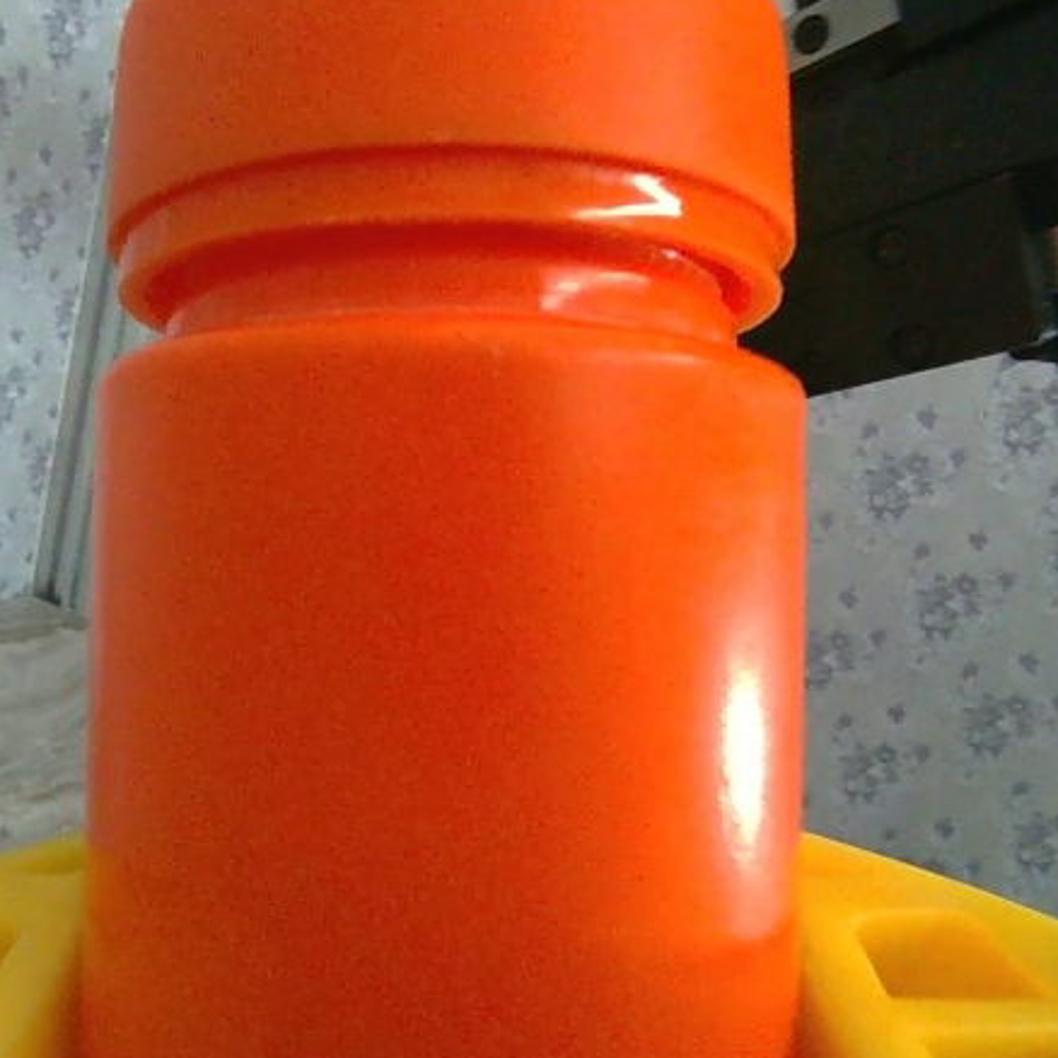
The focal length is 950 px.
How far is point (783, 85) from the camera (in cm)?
6.6
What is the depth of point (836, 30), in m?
0.15
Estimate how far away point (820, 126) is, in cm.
14.5
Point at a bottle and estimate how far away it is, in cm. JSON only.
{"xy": [440, 733], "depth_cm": 5.1}
